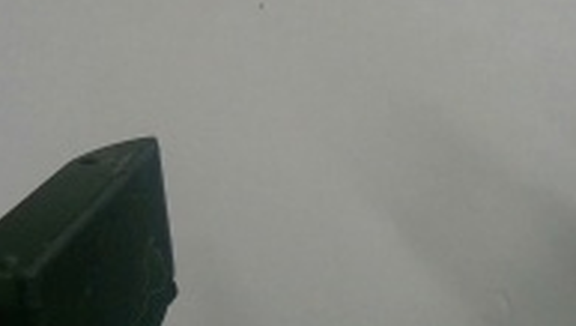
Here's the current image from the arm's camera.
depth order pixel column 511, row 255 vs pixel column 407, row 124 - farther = pixel column 407, row 124
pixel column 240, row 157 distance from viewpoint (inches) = 6.8
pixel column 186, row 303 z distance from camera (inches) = 6.4
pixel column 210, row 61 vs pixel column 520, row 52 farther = pixel column 210, row 61
